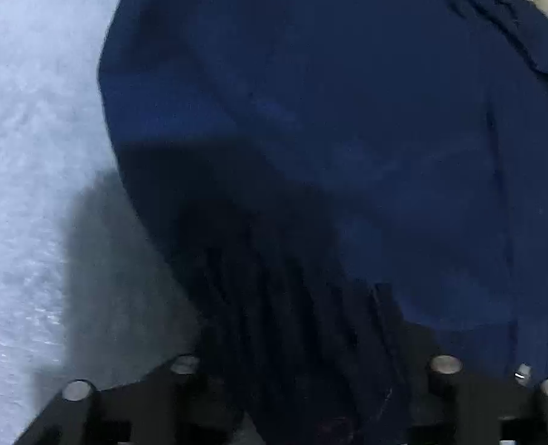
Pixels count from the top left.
Q1. depth from camera for the point at column 510, row 397
Use inches. Number only.
A1. 2.4

Q2. Quick sanity check: the point at column 56, row 399 more than 1 inch out from the camera?
A2. yes

Q3. From the camera, how far is the point at column 122, row 419, in inches? Number only.
A3. 2.5

Q4. Is the point at column 421, row 414 at less than 3.4 inches from the camera?
A4. yes

Q5. distance camera the point at column 74, row 438
Use inches. Number only.
A5. 2.1

Q6. So how far away from us is the point at column 418, row 404 in this picture, in inches? Number only.
A6. 2.6

Q7. Estimate depth: the point at column 201, row 427. Use inches. Number only.
A7. 2.7

